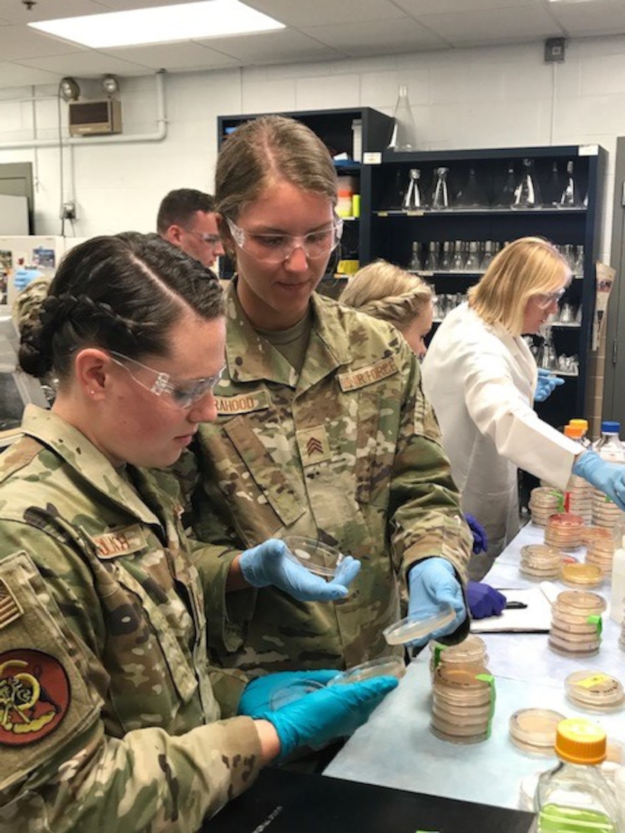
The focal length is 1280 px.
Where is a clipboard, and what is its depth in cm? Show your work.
Pixel: (518, 616)
Endpoints: (471, 629), (550, 604)
Size in pixels = sqrt((550 - 471)**2 + (629 - 604)**2) = 83 px
Real size ~ 13.0 cm
Distance = focal length * real size / size in pixels = 1280 * 13.0 / 83 = 200.5 cm
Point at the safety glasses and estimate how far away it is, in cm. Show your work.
Pixel: (166, 382)
Endpoints: (111, 360), (205, 395)
Size in pixels = sqrt((205 - 111)**2 + (395 - 360)**2) = 100 px
Real size ~ 10.8 cm
Distance = focal length * real size / size in pixels = 1280 * 10.8 / 100 = 138.2 cm
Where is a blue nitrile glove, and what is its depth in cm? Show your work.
Pixel: (327, 713)
Endpoints: (277, 734), (397, 681)
Size in pixels = sqrt((397 - 277)**2 + (734 - 681)**2) = 131 px
Real size ~ 15.0 cm
Distance = focal length * real size / size in pixels = 1280 * 15.0 / 131 = 146.6 cm
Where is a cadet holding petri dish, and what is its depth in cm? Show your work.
Pixel: (313, 432)
Endpoints: (267, 120), (351, 665)
Size in pixels = sqrt((351 - 267)**2 + (665 - 120)**2) = 551 px
Real size ~ 74.3 cm
Distance = focal length * real size / size in pixels = 1280 * 74.3 / 551 = 172.6 cm
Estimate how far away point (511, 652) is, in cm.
190.3
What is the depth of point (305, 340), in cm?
179.9
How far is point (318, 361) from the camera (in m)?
1.76
